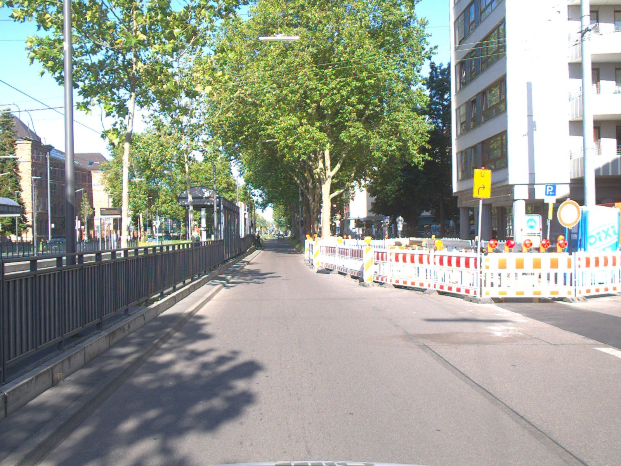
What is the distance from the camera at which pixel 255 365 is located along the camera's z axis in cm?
729

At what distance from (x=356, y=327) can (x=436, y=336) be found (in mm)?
1344

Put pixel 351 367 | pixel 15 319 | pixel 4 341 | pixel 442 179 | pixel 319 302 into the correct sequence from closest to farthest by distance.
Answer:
pixel 4 341 < pixel 15 319 < pixel 351 367 < pixel 319 302 < pixel 442 179

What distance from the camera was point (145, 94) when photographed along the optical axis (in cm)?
1153

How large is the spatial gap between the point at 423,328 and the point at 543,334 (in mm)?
1822

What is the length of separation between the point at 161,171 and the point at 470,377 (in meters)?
17.3

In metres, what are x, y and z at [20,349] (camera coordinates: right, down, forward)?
(-2.52, 0.97, 5.38)

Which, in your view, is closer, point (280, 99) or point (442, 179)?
point (280, 99)

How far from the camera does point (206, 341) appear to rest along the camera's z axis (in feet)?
29.2

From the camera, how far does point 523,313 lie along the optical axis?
1242 cm

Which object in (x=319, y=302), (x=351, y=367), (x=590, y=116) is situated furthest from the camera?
(x=590, y=116)

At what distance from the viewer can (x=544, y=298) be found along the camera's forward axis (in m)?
15.7

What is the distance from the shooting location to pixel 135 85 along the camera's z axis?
1104 cm

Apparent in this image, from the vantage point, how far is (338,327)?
10.3 meters

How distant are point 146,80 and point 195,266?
6.62 metres

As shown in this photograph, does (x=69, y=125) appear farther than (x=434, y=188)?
No

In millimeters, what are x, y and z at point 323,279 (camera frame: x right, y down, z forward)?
(443, 1494, 21239)

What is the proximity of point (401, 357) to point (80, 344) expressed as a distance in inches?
152

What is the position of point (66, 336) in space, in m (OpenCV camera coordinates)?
(-2.58, 1.04, 6.56)

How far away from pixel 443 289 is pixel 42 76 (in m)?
10.8

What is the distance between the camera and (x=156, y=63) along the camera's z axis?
968 cm

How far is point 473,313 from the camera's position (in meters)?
12.3

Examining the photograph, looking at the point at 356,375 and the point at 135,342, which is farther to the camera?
the point at 135,342
